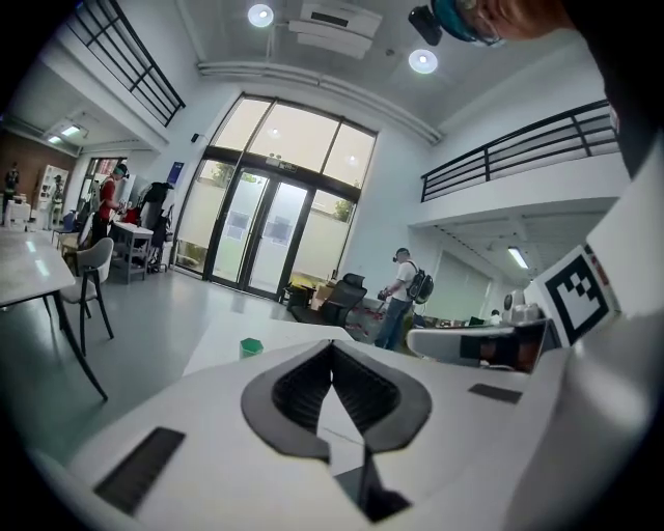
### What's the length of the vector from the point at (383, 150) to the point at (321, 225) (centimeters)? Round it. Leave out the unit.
221

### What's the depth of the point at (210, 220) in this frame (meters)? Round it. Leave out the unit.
2.61

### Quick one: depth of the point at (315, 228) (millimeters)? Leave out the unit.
3088

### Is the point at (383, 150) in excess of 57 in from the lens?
Yes

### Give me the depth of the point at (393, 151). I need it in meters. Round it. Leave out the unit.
2.96

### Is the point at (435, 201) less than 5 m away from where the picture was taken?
Yes

